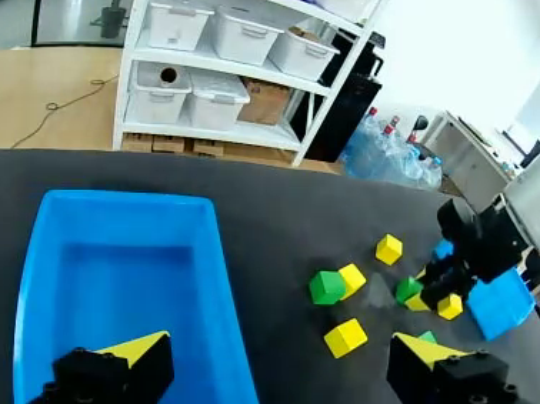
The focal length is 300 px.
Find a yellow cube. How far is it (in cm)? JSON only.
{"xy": [346, 336], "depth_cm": 30.2}
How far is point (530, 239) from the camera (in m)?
0.251
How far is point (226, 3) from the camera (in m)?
1.365
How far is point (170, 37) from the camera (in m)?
1.110
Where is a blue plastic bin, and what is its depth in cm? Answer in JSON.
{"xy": [120, 264], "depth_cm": 27.9}
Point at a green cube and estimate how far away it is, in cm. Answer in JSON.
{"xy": [327, 286], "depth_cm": 33.8}
